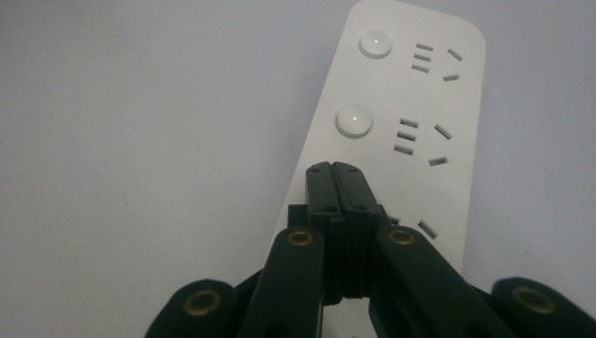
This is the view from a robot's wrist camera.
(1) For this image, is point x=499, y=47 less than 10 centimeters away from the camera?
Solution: No
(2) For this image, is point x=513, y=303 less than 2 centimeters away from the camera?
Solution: No
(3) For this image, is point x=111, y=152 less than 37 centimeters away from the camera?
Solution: Yes
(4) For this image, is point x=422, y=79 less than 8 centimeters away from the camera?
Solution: No
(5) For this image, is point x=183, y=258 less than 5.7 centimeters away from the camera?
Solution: No
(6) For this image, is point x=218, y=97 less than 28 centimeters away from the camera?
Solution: Yes
